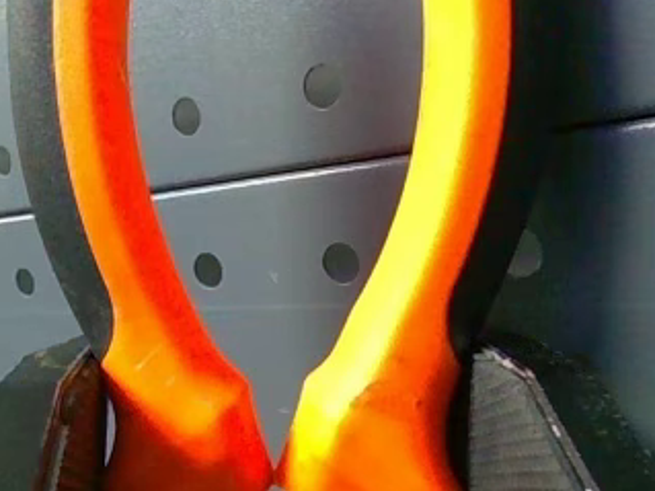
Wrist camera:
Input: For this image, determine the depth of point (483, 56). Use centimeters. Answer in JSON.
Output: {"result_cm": 8.2}
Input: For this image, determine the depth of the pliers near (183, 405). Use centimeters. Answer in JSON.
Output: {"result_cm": 8.0}
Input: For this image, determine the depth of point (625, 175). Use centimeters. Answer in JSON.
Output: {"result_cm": 9.2}
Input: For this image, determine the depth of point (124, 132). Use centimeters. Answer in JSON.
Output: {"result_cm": 7.8}
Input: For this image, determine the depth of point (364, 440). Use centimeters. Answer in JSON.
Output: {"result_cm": 8.1}
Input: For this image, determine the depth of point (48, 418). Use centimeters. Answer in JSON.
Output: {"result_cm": 7.1}
